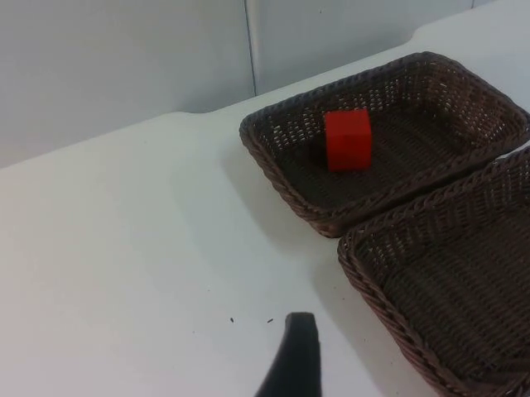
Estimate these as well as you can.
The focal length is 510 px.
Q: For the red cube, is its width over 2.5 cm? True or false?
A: True
